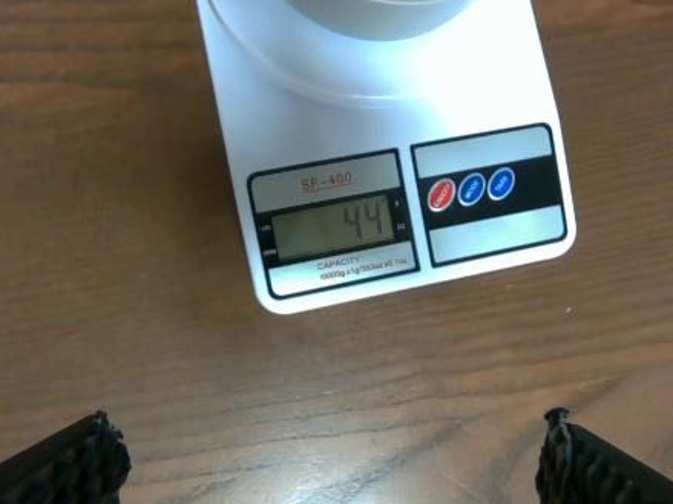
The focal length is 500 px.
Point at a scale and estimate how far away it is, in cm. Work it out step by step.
Position in the image: (379, 291)
Opposite edges: (229, 160), (554, 96)
Size in the image = √((554 − 229)² + (160 − 96)²) = 331 px
Physical size ≈ 15.1 cm
Depth = focal length × physical size ÷ size in the image = 500 × 15.1 ÷ 331 = 22.8 cm
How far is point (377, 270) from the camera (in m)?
0.220
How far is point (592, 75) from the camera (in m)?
0.256
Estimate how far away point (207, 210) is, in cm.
22.9
